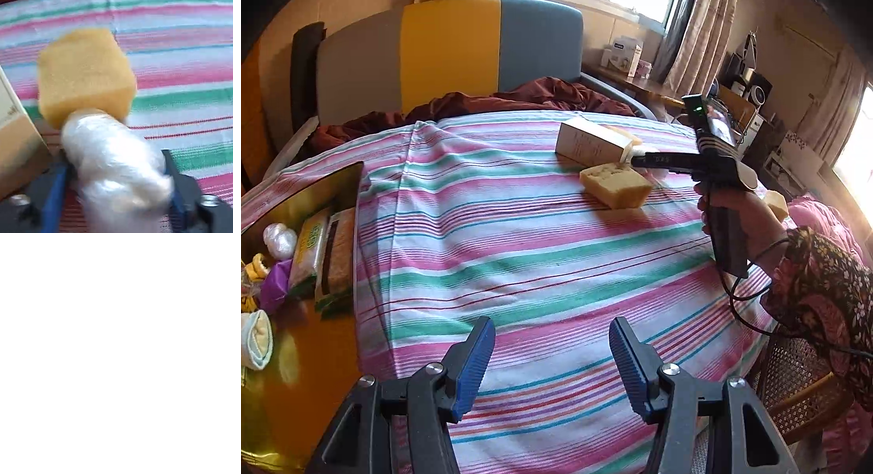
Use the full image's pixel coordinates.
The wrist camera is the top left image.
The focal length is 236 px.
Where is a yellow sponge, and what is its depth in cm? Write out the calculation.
Location: (86, 80)
Opposite edges: (37, 83), (132, 71)
Size in the image = √((132 - 37)² + (83 - 71)²) = 96 px
Real size ≈ 5.5 cm
Distance from the camera = focal length · real size / size in the image = 236 · 5.5 / 96 = 13.5 cm
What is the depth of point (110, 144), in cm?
9.6
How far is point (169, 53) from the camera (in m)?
0.186
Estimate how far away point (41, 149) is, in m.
0.117
